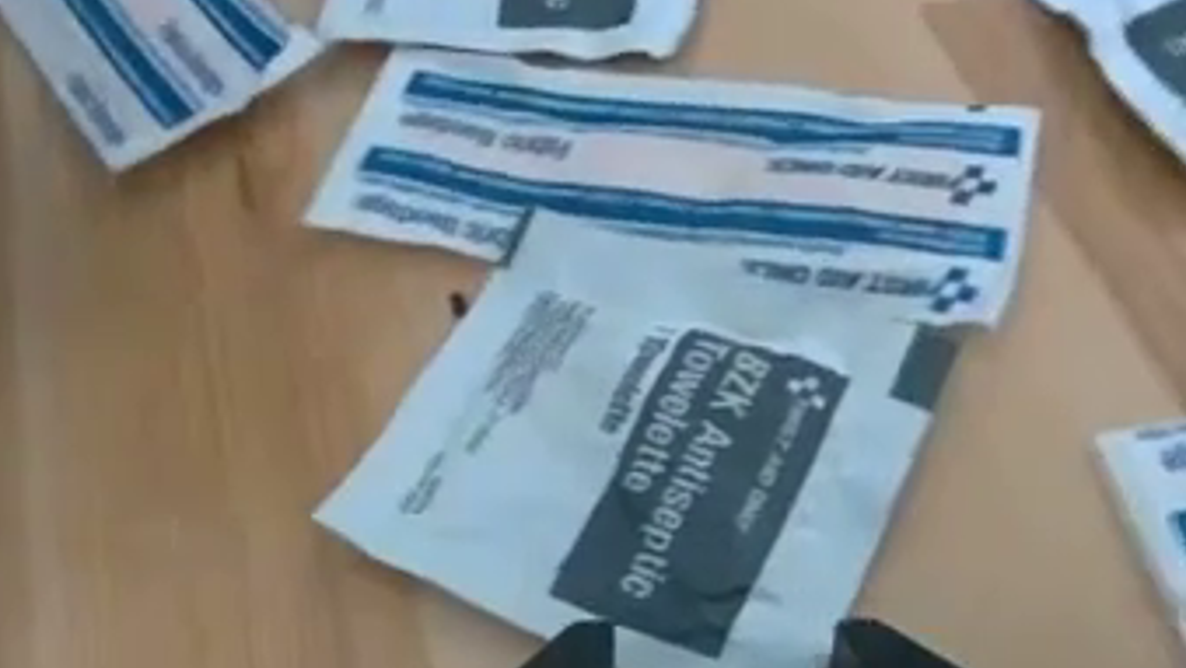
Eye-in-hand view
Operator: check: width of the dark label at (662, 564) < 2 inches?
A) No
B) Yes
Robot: B
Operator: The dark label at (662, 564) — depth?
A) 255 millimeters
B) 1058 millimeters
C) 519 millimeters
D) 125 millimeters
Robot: D
